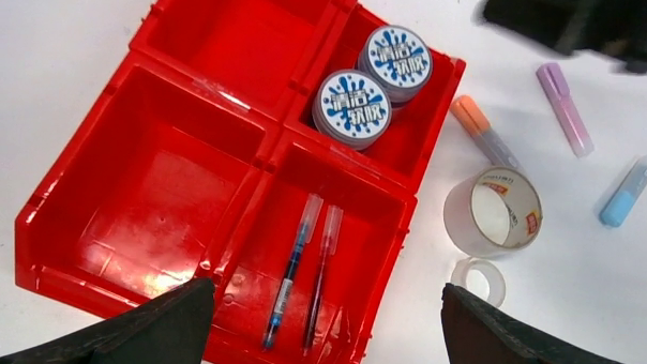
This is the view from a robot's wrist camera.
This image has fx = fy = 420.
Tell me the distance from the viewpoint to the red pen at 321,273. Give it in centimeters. Depth: 37.7 cm.
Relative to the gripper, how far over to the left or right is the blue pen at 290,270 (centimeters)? 3.9 cm to the left.
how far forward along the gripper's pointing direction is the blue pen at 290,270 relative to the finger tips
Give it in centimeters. Approx. 13.3 cm.
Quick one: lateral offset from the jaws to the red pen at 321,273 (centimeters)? Around 1.3 cm to the left.
